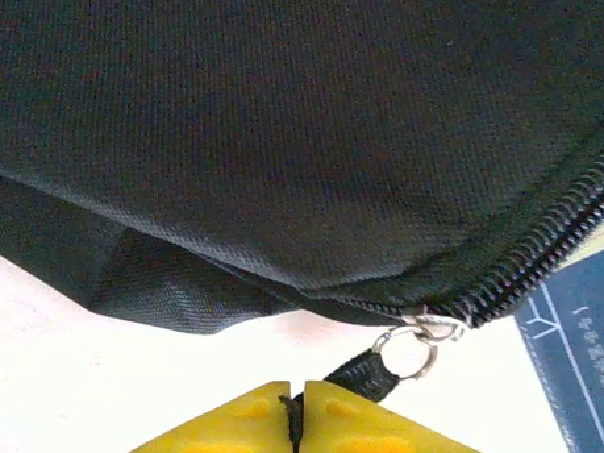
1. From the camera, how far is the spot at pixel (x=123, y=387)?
16.6 cm.
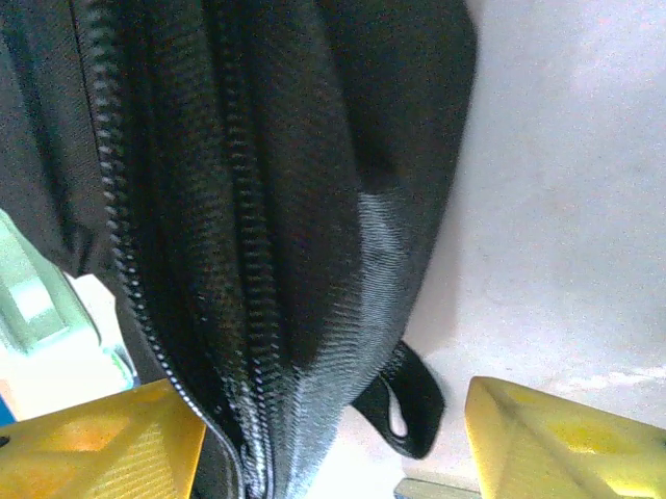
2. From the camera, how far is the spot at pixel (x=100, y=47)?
5.3 cm.
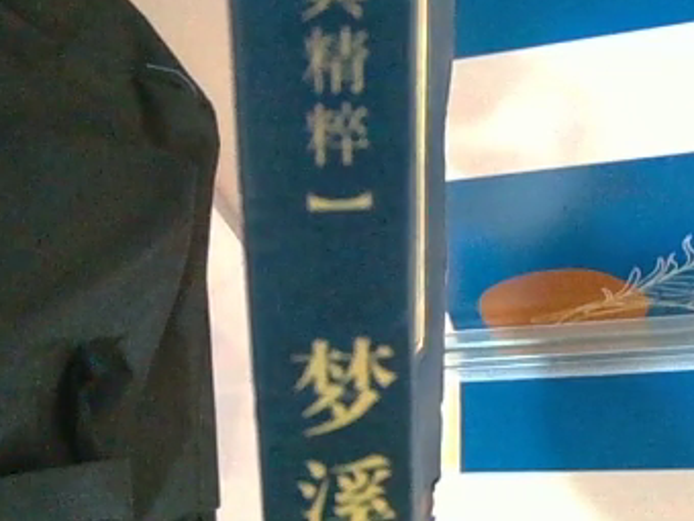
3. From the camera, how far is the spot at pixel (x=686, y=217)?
64.8 cm.
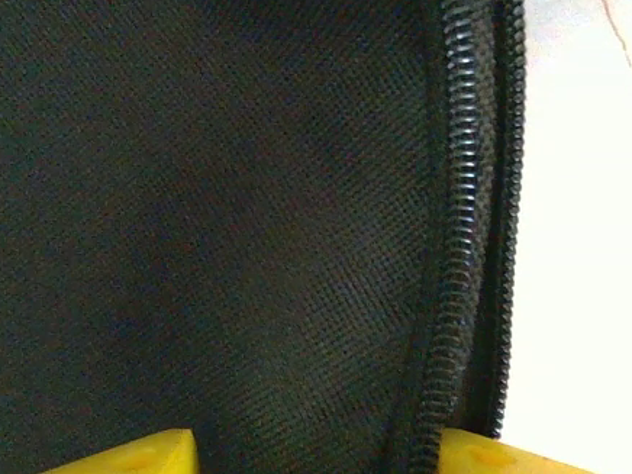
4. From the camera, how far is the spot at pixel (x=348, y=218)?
9.9 cm.
